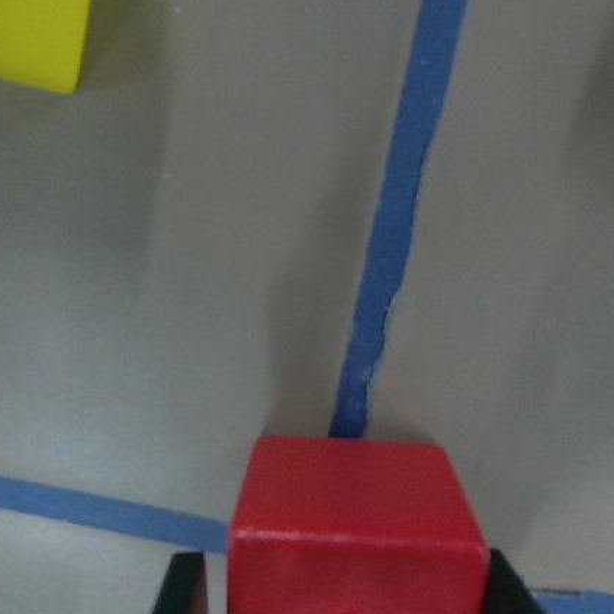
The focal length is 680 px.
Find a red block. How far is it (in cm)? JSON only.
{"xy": [360, 552], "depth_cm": 12.5}
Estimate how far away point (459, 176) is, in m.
0.156
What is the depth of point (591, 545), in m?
0.176
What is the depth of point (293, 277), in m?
0.164
